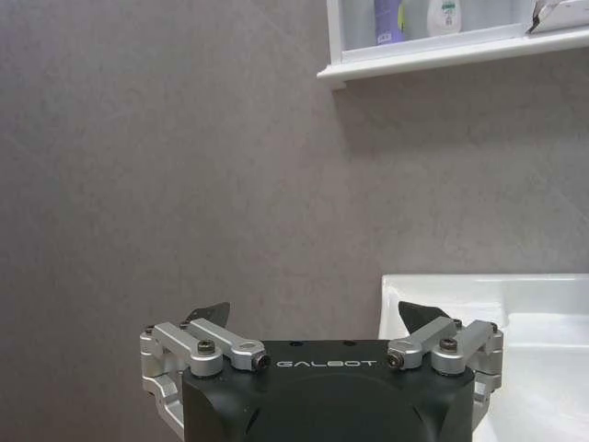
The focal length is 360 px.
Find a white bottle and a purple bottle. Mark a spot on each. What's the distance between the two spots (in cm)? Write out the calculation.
White bottle: at (444, 13), depth ≈ 52.3 cm
Purple bottle: at (393, 36), depth ≈ 55.5 cm
Gap across the image ≈ 6.9 cm
Depth gap = 55.5 - 52.3 = 3.2 cm
Total distance = √(gap across the image² + depth gap²) = √(6.9² + 3.2²) = 7.6 cm
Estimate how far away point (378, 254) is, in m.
0.72
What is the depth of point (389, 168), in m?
0.68
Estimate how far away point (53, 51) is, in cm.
80.0
